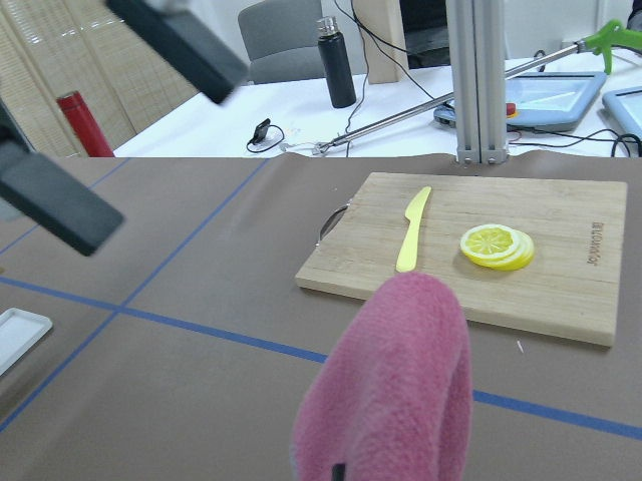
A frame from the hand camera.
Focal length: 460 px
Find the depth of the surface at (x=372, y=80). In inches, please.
53.0 in
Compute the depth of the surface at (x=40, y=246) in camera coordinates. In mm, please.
838 mm
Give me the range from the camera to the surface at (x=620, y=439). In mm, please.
336 mm
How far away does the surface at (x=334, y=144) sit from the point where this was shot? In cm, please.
108.4 cm
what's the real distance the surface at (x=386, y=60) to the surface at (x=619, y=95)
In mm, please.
610 mm
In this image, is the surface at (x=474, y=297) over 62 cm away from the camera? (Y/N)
N
